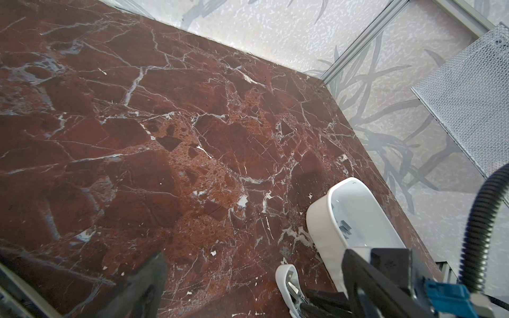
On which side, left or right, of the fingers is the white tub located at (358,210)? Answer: right
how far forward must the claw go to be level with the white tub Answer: 22.8 centimeters
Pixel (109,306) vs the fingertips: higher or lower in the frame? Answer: lower
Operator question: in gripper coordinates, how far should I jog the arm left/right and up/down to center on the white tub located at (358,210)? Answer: right by 22.5 centimeters; down by 17.4 centimeters
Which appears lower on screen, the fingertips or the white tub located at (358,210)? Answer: the fingertips
